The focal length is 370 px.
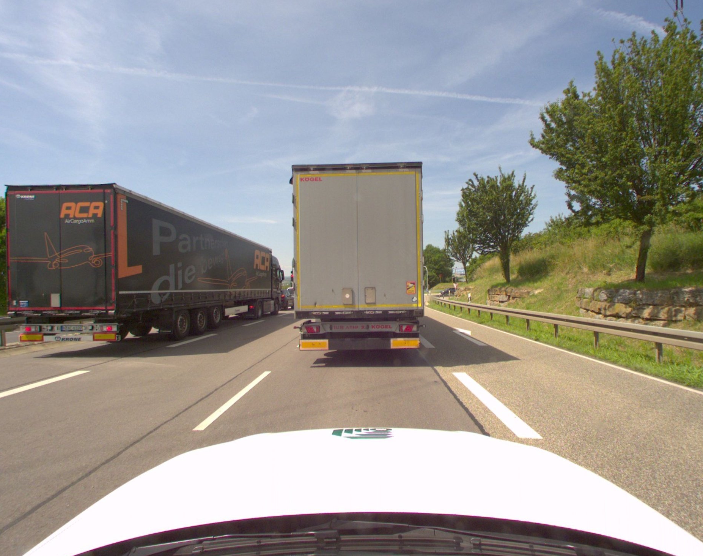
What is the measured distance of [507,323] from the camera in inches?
597

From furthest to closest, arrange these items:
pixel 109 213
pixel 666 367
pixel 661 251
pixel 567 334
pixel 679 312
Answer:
pixel 661 251
pixel 567 334
pixel 679 312
pixel 109 213
pixel 666 367

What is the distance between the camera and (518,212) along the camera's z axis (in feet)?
68.9

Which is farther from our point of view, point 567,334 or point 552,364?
point 567,334

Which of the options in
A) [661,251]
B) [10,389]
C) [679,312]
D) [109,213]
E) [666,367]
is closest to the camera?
[10,389]

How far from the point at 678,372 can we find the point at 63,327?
12.6 meters

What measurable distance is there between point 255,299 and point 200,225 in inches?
283

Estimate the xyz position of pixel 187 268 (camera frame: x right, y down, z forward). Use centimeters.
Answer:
(-523, -30, 1183)

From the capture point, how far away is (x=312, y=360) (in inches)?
308

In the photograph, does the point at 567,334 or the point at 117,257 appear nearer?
the point at 117,257

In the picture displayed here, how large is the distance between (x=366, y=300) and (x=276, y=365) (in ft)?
7.35

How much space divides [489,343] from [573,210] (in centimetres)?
530

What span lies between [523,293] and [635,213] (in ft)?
33.1

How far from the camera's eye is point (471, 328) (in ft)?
47.2

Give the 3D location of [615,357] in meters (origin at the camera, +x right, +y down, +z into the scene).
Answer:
(5.48, 1.64, 7.52)

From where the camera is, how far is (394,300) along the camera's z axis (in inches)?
292

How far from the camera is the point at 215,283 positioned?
14.0 meters

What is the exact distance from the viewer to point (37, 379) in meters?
6.58

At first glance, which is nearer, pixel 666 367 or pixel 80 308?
pixel 666 367

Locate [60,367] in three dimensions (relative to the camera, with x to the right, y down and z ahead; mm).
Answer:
(-6059, 1843, 7716)

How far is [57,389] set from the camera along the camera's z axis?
5.86 m

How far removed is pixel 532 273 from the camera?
2310 centimetres

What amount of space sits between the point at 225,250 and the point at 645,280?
15.6 metres
